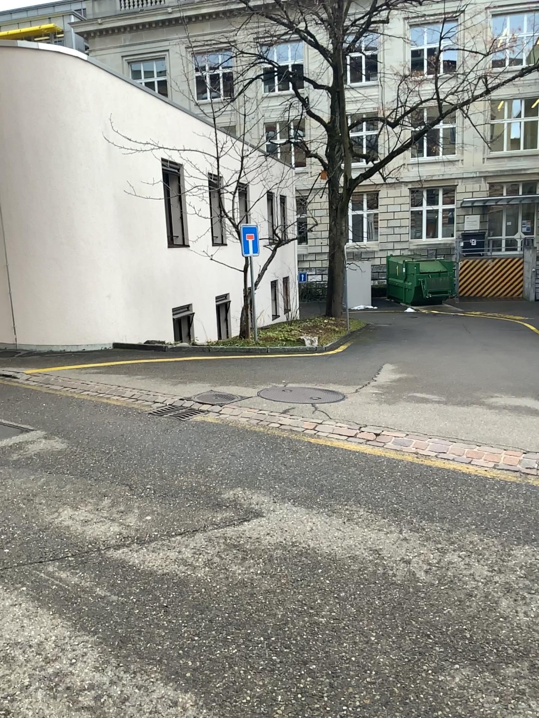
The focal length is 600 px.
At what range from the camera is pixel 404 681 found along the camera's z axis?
2188 mm

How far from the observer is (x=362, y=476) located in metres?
4.11

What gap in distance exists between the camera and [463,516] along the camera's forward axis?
11.5 feet

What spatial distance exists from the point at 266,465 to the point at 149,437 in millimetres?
1144

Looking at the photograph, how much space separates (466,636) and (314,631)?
0.61 metres

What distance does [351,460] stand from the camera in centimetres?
443

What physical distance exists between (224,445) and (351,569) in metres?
2.00

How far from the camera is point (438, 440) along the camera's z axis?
4832 mm

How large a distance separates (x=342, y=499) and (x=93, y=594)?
1.64 meters

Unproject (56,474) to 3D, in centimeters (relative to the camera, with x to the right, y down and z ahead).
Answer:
(-145, 84, 408)

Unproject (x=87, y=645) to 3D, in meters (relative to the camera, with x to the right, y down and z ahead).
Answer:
(-0.72, 1.16, 2.36)

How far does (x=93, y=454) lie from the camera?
4473 millimetres

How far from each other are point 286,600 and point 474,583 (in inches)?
35.3

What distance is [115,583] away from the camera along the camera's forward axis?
9.16 ft

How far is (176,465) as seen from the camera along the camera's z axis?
430 cm

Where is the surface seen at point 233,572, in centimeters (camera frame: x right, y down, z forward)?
(-17, 107, 289)

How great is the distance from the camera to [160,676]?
2201 mm
